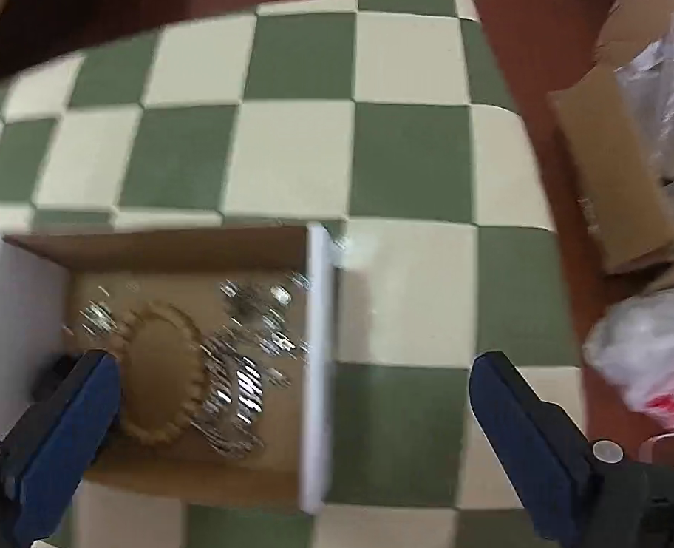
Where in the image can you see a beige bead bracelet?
(157, 370)

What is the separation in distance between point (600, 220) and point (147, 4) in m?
1.06

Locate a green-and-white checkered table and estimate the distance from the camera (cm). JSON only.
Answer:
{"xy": [298, 96], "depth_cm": 28.2}

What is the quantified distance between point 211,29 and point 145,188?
13.7 cm

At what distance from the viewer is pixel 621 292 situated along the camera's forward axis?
67.2 centimetres

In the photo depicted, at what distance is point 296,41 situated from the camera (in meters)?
0.29

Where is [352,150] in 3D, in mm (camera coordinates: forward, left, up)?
(271, -10, 75)

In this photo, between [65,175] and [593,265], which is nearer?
[65,175]

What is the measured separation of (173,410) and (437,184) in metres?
0.20

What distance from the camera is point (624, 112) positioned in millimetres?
525

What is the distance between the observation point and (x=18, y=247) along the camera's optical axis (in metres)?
0.21

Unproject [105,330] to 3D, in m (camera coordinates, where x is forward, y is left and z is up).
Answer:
(0.255, 0.142, -0.038)

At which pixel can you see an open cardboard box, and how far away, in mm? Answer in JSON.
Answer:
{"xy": [165, 244], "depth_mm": 211}

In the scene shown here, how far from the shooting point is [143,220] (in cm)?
27.1

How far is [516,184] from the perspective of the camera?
10.20 inches

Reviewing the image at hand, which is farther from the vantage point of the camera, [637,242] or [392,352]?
[637,242]

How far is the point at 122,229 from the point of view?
0.20 meters

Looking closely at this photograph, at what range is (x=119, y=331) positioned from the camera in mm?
253

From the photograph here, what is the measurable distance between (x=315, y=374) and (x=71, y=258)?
0.17 metres

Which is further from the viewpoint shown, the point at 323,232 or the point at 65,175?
the point at 65,175
